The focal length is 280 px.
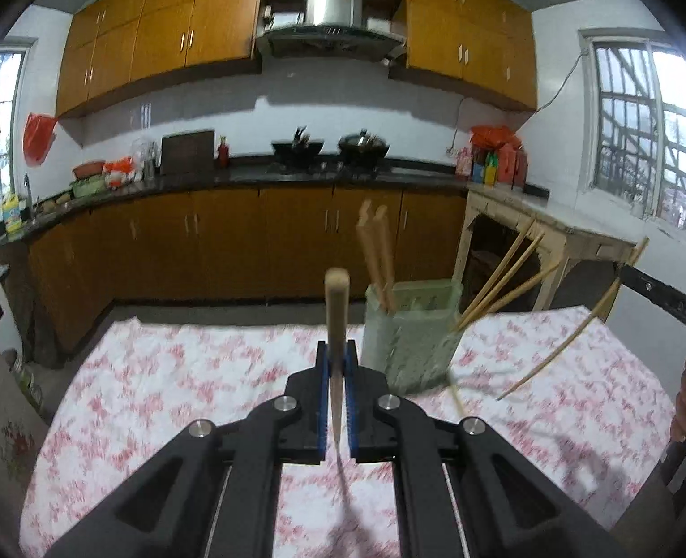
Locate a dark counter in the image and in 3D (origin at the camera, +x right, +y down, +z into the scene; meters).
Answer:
(257, 178), at (-0.436, -0.515, 1.297)

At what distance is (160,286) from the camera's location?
1432 mm

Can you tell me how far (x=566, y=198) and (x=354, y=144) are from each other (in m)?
1.486

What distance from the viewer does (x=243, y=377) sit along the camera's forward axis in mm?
364

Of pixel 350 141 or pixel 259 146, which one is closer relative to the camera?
pixel 350 141

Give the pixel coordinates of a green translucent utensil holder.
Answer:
(411, 335)

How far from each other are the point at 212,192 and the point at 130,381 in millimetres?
1172

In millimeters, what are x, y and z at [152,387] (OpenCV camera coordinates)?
(-280, 160, 311)

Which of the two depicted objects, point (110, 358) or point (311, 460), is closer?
point (311, 460)

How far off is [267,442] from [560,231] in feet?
3.643

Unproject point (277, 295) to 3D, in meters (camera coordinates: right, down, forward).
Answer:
(-0.389, 0.095, 1.603)

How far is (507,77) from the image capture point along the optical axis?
4.243ft

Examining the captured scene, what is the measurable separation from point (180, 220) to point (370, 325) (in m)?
1.368

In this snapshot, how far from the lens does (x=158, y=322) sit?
135.2 cm

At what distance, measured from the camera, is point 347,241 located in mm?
1509

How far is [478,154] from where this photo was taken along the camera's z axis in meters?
1.794

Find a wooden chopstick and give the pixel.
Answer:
[336,313]

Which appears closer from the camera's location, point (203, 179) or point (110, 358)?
point (110, 358)

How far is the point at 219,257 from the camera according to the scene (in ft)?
4.661

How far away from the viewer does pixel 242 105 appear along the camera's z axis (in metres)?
1.515
